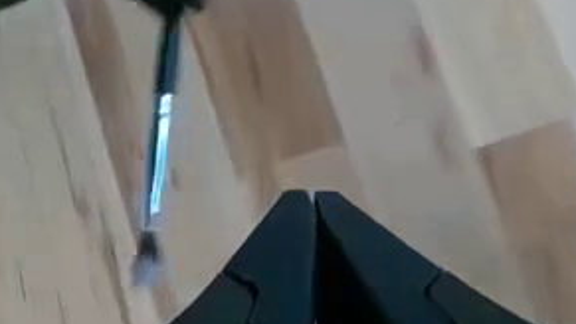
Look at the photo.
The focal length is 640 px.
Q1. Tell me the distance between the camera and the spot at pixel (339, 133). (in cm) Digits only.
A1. 24.5

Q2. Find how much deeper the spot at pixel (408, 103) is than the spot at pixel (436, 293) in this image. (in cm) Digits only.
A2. 17.3

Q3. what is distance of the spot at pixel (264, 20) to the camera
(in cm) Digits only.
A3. 25.0

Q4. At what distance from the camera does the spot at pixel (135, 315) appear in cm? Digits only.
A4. 24.2

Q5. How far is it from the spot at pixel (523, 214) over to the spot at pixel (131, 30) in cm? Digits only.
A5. 16.5

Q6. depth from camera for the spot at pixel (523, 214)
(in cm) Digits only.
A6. 24.1

